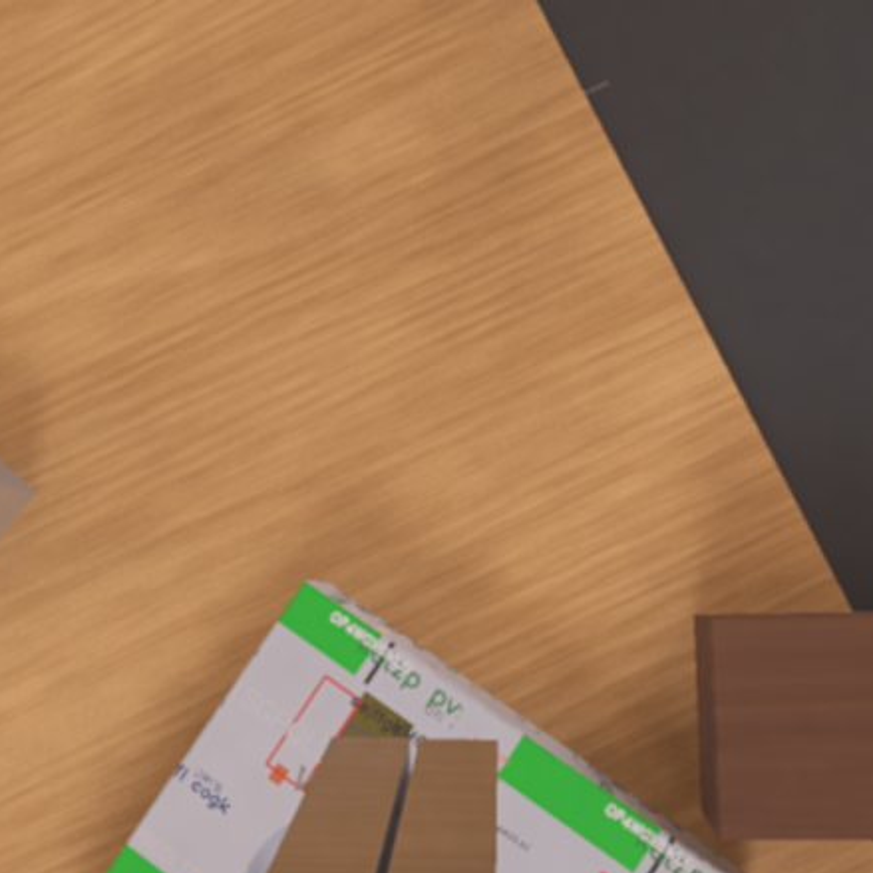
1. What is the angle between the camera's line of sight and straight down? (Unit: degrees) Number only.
12
